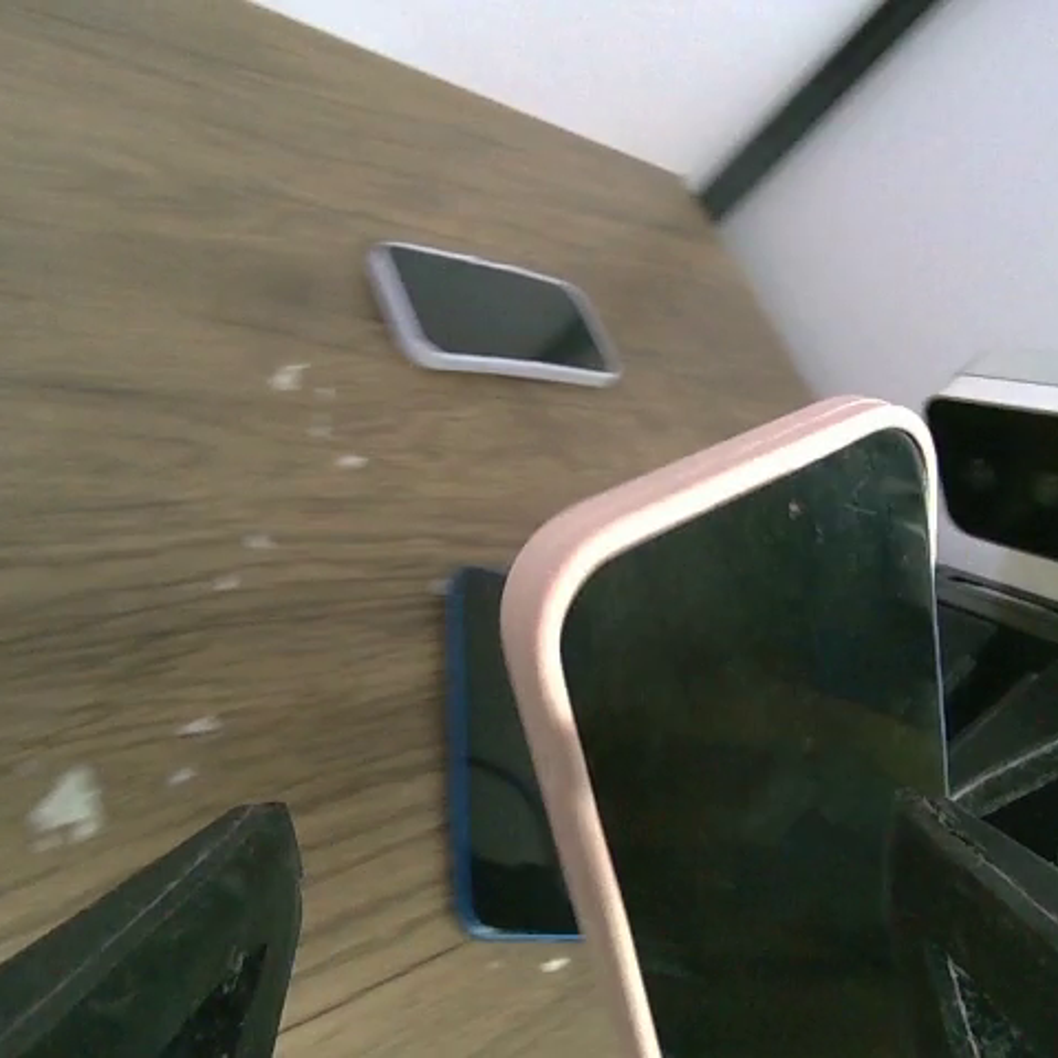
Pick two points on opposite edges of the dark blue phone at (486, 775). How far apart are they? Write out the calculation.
Real size ≈ 13.7 cm
Edges: (447, 589), (522, 940)
Size in pixels = √((522 − 447)² + (940 − 589)²) = 359 px
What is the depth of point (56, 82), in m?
0.37
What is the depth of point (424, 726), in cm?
32.3
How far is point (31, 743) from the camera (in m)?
0.24
